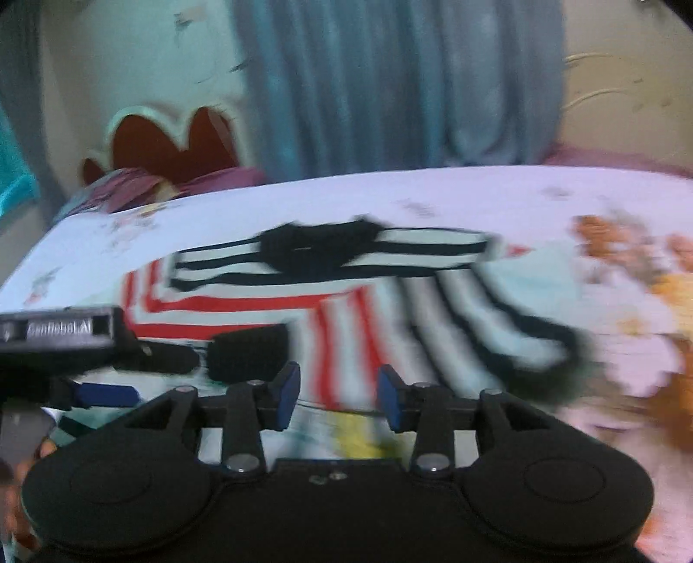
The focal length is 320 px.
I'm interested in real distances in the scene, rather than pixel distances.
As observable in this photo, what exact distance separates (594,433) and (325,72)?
1537mm

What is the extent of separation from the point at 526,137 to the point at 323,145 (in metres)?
0.958

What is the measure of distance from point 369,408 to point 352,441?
0.083 ft

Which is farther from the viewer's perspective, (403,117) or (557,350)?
(403,117)

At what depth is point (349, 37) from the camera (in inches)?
42.52

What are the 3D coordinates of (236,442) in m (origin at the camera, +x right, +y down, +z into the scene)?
(-0.023, 0.033, 0.063)

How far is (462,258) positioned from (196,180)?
172.7cm

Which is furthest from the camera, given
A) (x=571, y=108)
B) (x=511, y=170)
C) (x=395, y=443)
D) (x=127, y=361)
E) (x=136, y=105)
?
(x=136, y=105)

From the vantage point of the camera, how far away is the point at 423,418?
76 mm

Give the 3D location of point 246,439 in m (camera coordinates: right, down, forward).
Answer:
(-0.021, 0.032, 0.065)

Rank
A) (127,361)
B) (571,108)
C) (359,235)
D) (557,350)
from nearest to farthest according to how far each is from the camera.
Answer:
(127,361) < (557,350) < (359,235) < (571,108)

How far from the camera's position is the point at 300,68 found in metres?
1.200

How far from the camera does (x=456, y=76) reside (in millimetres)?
1068

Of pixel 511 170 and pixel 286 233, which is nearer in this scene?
pixel 286 233

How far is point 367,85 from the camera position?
1.217 metres

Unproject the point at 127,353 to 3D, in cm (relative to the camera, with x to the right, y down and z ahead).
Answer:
(-10.1, 2.8, 12.7)

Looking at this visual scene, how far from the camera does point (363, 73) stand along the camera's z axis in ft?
3.885

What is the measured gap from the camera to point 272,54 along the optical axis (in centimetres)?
116.1

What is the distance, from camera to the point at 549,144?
3.712 ft

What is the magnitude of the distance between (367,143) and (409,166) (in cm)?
22.6

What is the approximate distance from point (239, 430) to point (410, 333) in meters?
0.197

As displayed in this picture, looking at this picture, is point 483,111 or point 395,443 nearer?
point 395,443

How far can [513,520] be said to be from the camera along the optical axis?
0.037 meters
